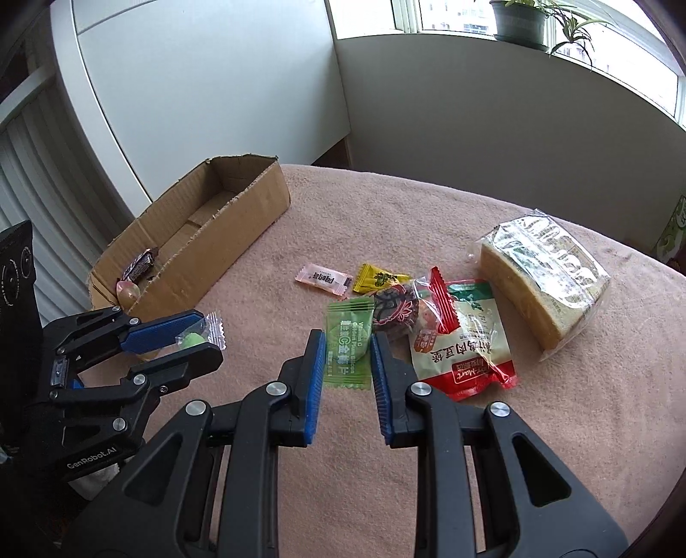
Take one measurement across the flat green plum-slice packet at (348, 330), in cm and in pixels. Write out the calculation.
Actual size ≈ 4.6 cm
Endpoints: (345, 388), (350, 298)
Size in pixels = sqrt((350 - 345)^2 + (388 - 298)^2) = 90 px
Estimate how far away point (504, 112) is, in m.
0.481
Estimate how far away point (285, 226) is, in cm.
29.4
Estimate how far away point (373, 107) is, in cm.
66.4
